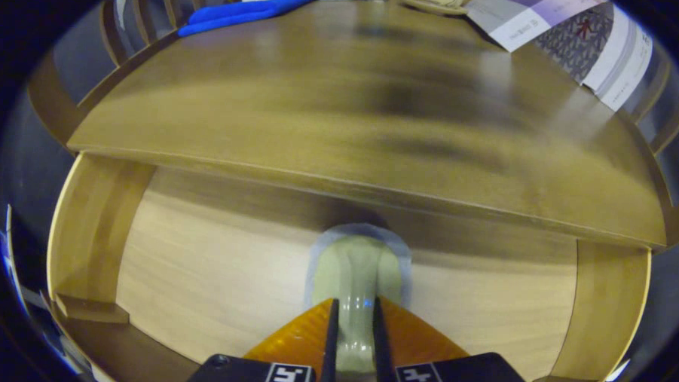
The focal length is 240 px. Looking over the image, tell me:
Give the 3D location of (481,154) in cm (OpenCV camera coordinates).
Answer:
(5.8, -1.8, 8.6)

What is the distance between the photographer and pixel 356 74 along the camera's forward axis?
112 millimetres

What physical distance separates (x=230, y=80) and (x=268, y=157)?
0.076m

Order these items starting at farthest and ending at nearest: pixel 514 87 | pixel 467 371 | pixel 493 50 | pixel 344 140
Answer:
pixel 493 50, pixel 514 87, pixel 344 140, pixel 467 371

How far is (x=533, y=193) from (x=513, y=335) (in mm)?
152

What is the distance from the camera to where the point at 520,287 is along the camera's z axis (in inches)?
5.48

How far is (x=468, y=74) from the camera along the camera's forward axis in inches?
4.60

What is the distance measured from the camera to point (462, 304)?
0.139 meters

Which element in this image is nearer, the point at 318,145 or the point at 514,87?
the point at 318,145

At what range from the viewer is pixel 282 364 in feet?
0.200

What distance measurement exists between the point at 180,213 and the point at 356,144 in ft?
0.608

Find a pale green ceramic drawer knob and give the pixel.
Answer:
(357, 283)

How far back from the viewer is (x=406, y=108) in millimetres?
98

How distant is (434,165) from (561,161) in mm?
81

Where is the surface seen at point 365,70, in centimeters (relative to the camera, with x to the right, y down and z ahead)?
(1.3, -7.4, 11.4)

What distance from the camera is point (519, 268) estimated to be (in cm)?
14.6

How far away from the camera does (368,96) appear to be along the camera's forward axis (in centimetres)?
10.2

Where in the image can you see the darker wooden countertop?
[353, 110]

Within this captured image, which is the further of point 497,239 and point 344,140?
point 497,239

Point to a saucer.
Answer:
(432, 7)
